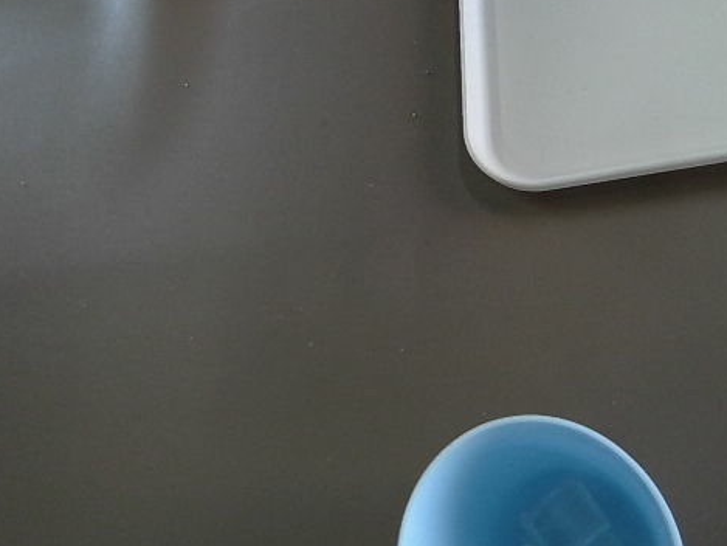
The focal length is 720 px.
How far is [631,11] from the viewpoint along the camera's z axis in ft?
1.054

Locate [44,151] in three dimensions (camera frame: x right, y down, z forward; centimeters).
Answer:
(-19.6, -7.5, 45.2)

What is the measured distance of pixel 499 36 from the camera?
34.6 centimetres

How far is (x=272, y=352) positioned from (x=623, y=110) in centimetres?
19.4

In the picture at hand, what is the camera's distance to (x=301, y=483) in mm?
313

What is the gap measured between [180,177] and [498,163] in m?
0.180

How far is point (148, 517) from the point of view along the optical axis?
337mm

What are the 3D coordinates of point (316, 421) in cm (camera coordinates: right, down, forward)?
(-2.0, 6.4, 31.9)

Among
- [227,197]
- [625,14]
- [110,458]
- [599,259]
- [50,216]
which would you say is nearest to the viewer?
[599,259]

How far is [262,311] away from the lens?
13.76 inches

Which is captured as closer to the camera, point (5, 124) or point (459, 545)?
point (459, 545)

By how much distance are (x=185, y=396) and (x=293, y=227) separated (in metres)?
0.095

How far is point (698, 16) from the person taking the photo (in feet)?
1.008

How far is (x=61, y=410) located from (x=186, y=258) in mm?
98

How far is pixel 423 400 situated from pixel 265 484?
0.259ft

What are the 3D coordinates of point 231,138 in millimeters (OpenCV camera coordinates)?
(-72, -74, 395)

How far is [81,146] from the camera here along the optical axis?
1.443ft

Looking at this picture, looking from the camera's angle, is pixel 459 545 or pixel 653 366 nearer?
pixel 459 545

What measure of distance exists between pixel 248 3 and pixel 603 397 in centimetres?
30.4

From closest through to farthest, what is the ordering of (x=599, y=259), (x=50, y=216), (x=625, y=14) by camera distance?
(x=599, y=259), (x=625, y=14), (x=50, y=216)

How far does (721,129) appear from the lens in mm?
287

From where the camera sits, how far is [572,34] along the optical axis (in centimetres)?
33.0
